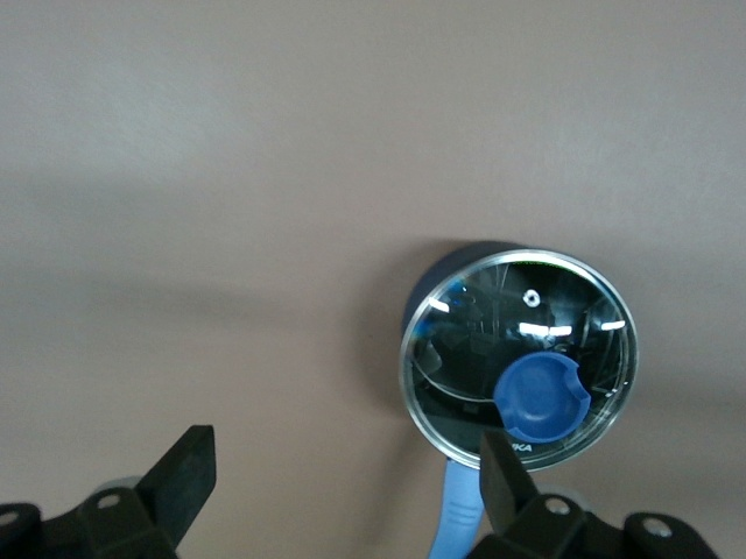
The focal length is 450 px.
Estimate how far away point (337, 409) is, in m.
0.425
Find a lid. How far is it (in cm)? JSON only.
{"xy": [540, 369], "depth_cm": 28.1}
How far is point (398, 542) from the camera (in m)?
0.456
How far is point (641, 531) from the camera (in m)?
0.095
